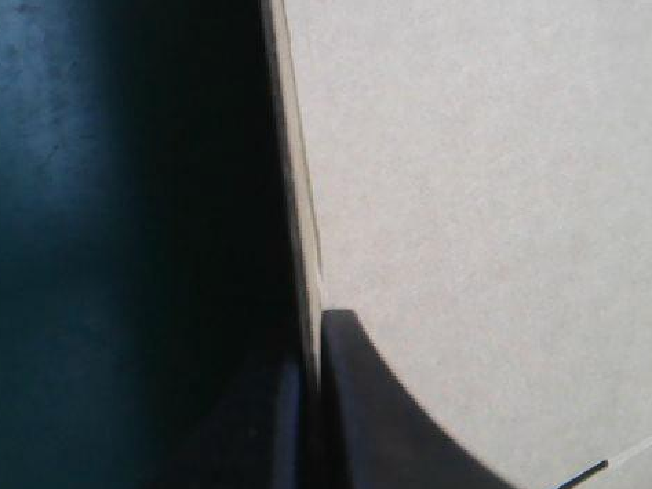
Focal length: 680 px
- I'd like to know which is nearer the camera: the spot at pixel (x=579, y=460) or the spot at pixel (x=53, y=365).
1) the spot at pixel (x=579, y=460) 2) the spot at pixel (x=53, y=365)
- 2
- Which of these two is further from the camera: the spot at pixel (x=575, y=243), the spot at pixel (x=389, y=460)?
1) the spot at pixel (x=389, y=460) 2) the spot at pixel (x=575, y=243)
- 2
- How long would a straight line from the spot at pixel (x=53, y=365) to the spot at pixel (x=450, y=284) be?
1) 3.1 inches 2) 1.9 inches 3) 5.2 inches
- 3
